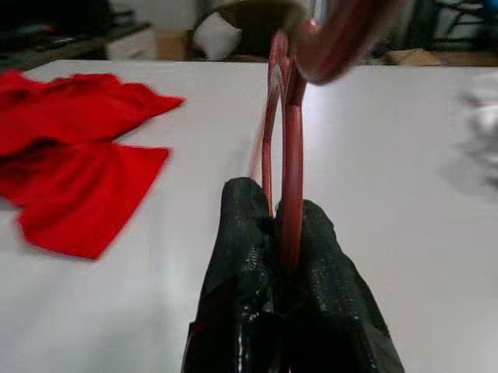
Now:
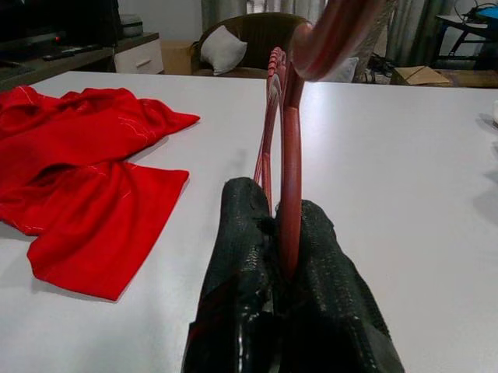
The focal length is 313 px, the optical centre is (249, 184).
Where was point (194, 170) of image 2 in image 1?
[179, 148]
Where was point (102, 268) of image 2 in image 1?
[85, 233]
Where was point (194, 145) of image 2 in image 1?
[179, 125]
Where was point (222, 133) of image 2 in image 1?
[206, 113]
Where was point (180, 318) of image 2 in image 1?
[155, 273]
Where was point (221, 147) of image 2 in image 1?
[204, 126]
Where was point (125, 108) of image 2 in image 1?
[111, 91]
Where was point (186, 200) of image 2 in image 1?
[167, 174]
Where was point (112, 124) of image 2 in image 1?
[98, 106]
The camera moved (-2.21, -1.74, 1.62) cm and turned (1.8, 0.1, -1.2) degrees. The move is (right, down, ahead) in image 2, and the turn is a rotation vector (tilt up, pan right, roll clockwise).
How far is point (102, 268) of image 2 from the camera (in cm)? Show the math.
Match in image 1: (85, 233)
Lens distortion: small
Without the rotation = (85, 233) rotated by (-1.8, -0.1, 1.2) degrees = (82, 240)
Disparity in y = 240 − 268 = -28 px
Pixels from centre = 240 − 184 = 56 px
Depth = (focal length × move down − pixels from centre × move ahead) / disparity = (313 × (-1.74) − 56 × 1.62) / (-28) = (-544.62 − 90.72) / (-28) = -635.34 / (-28) = 22.7 cm
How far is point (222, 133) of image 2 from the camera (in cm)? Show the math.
Match in image 1: (206, 113)
Lens distortion: small
Without the rotation = (206, 113) rotated by (-1.8, -0.1, 1.2) degrees = (207, 122)
Disparity in x = 207 − 222 = -15 px
Pixels from centre = 207 − 249 = -42 px
Depth = (focal length × move right − pixels from centre × move ahead) / disparity = (313 × (-2.21) − (-42) × 1.62) / (-15) = (-691.73 − (-68.04)) / (-15) = -623.69 / (-15) = 41.6 cm
